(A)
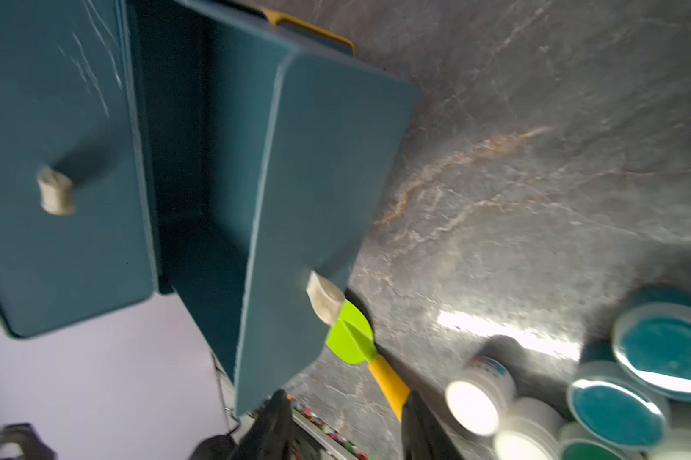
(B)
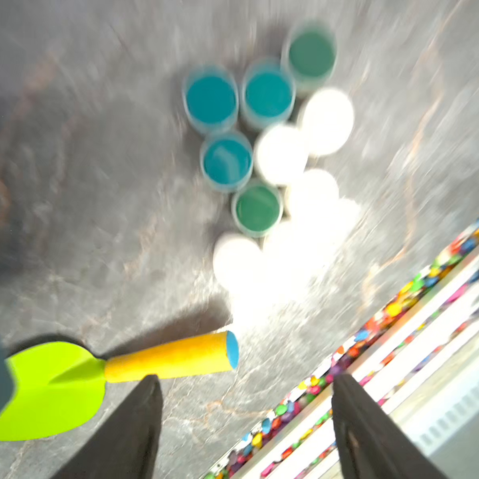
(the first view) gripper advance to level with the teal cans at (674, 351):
2.1cm
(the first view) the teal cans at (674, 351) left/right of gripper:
right
